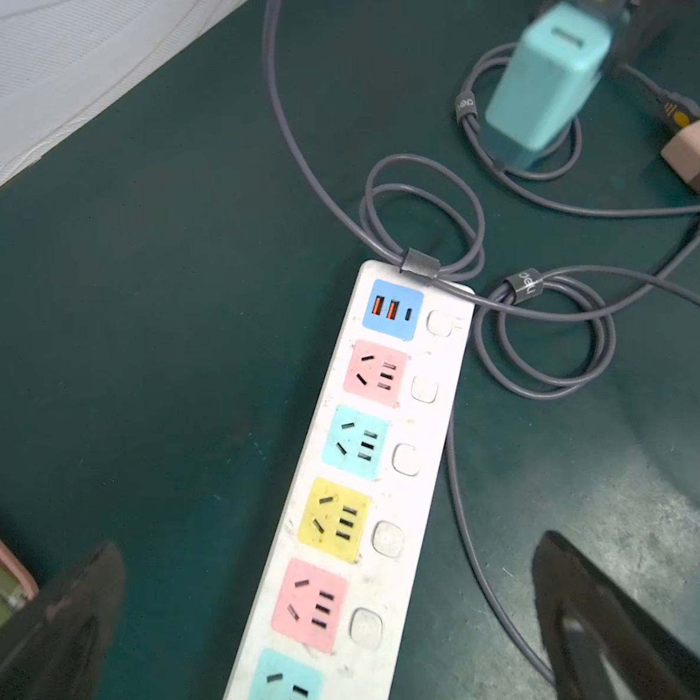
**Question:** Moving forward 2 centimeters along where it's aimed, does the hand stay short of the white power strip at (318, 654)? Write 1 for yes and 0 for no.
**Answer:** 1

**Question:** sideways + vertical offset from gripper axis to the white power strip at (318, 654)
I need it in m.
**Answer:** Shift 0.004 meters to the right and 0.136 meters down.

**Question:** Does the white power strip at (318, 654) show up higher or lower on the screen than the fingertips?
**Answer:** In the picture, the white power strip at (318, 654) appears lower than the fingertips.

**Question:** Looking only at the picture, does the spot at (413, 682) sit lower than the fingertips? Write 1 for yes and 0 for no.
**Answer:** 1.

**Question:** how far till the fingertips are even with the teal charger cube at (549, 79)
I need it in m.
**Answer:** I'd say 0.106 meters.

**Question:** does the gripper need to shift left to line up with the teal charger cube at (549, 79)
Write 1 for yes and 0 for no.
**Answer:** 0

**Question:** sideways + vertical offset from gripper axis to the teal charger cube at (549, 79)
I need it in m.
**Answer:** The sideways and vertical offset from the gripper's axis to the teal charger cube at (549, 79) is 0.087 meters to the right and 0.102 meters up.

